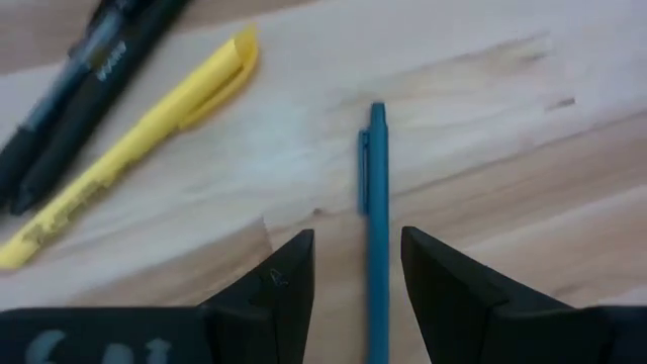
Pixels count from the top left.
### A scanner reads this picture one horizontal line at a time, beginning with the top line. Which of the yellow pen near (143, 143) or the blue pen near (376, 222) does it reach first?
the yellow pen

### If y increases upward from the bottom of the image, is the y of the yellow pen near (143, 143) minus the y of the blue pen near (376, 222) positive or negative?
positive

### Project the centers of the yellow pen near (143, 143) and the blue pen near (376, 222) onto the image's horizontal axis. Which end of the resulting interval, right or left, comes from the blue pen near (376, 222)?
right

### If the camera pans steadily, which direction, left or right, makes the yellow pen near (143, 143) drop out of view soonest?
right

